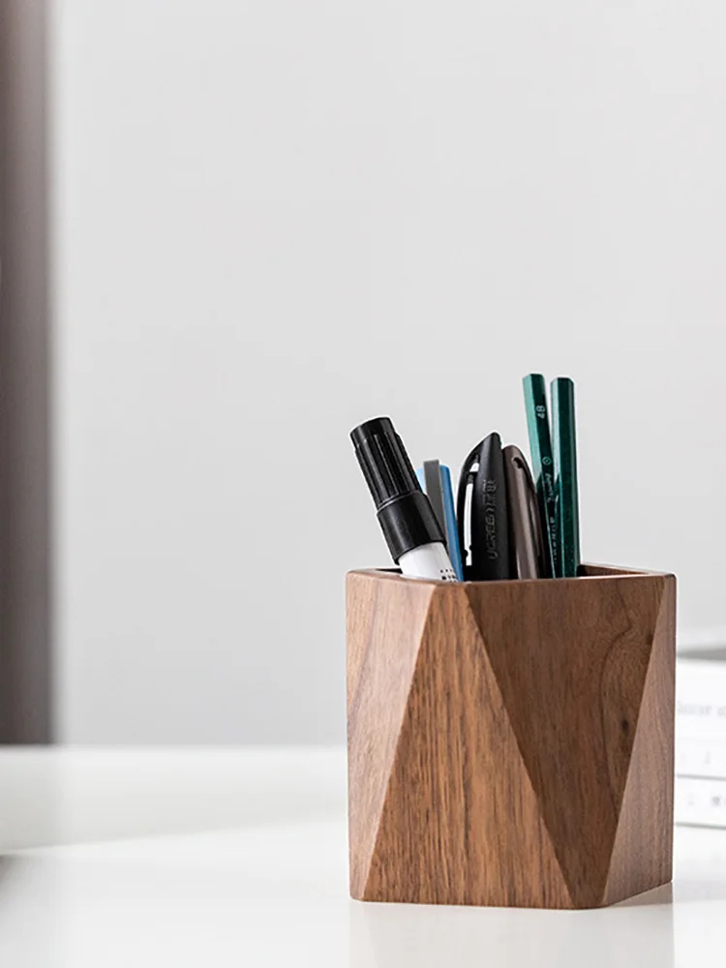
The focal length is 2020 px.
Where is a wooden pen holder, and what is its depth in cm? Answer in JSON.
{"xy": [512, 737], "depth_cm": 59.1}
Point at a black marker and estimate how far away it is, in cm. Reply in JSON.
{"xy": [401, 502], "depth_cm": 61.7}
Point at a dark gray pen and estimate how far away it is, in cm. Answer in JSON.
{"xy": [523, 517], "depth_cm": 62.7}
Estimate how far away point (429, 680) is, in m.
0.595
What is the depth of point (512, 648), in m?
0.594
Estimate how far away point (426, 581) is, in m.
0.600
